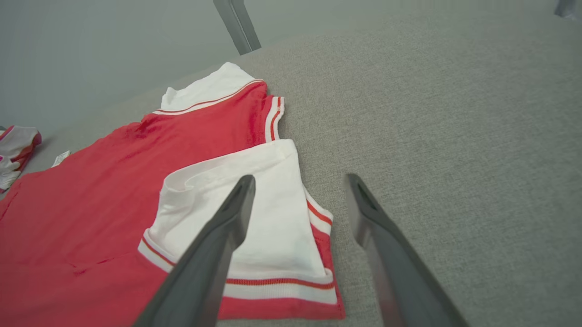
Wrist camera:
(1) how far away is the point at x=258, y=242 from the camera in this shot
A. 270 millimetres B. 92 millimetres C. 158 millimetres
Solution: C
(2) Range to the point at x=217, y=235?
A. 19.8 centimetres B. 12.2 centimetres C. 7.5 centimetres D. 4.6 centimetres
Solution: C
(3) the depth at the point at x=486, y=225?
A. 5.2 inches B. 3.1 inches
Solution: A
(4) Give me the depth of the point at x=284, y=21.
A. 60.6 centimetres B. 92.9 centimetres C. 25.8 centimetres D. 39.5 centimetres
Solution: A
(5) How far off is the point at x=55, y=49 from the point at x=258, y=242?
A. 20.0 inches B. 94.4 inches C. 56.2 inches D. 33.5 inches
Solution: D
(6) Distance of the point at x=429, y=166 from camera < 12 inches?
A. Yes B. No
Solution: A
